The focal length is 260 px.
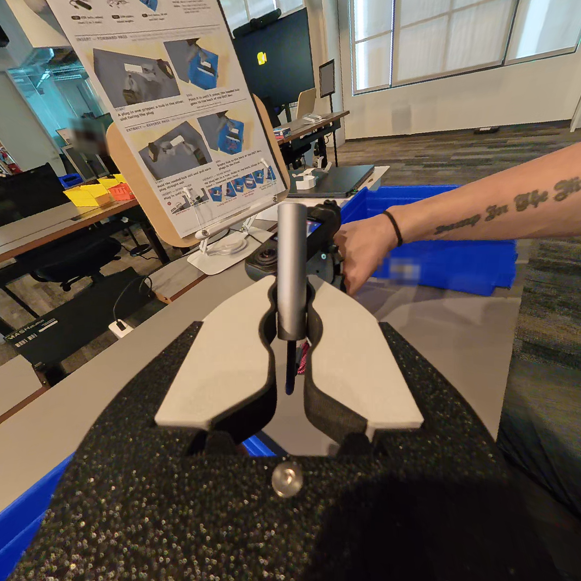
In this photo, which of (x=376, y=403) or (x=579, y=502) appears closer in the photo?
(x=376, y=403)

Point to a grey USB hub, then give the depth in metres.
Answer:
(291, 256), 0.105 metres

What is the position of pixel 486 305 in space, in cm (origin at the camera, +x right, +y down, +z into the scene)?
(30.0, 2.4, 39.6)

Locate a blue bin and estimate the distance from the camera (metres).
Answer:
[451,256], 0.393 metres

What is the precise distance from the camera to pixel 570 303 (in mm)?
1298

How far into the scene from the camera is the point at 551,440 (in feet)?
1.26

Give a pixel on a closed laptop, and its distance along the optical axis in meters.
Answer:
(333, 182), 0.727 meters

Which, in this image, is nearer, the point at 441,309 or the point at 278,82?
the point at 441,309

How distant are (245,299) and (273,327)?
0.02m

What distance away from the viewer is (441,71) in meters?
4.13

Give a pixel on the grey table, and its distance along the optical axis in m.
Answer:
[116, 374], 0.434 m

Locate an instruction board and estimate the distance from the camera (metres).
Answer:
(182, 122), 0.509 metres

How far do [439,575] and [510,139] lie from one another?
510.3 cm

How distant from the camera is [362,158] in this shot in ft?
14.24

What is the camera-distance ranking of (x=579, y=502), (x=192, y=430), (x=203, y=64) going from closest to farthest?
(x=192, y=430) < (x=579, y=502) < (x=203, y=64)

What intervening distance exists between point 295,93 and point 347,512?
17.116ft

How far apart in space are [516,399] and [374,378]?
0.52 m

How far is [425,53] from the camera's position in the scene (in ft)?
13.54

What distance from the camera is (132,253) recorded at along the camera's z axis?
279.6 cm

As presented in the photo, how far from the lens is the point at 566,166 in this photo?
0.873 feet

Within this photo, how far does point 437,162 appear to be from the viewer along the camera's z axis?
11.288 ft

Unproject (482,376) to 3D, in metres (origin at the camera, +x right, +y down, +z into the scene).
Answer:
(0.232, 0.105, 0.311)
